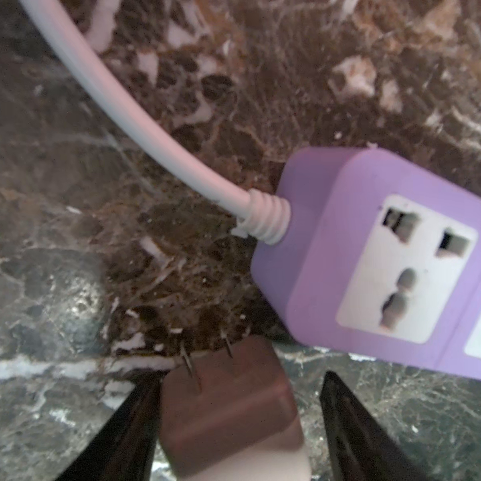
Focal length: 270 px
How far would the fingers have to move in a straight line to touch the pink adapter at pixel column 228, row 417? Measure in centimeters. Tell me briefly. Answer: Close to 2.0 cm.
